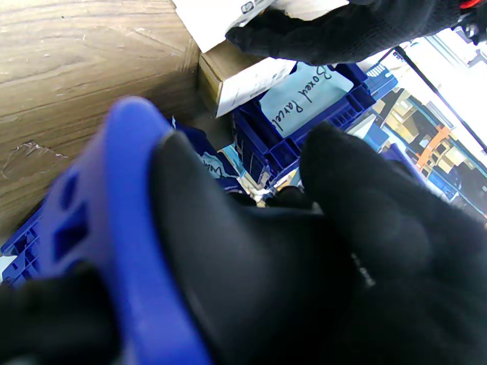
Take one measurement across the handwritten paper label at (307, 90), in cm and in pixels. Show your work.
True span ≈ 12.8 cm
Edge pixels: (269, 121), (332, 70)
Apparent span = √((332 - 269)² + (121 - 70)²) = 81 px
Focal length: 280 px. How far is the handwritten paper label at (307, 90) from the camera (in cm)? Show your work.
Depth = focal length × true span / apparent span = 280 × 12.8 / 81 = 44.2 cm
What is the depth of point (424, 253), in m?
0.08
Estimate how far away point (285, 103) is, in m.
0.44
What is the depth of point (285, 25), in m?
0.23
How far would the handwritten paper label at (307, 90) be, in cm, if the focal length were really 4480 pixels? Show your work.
Depth = focal length × true span / apparent span = 4480 × 12.8 / 81 = 708.0 cm
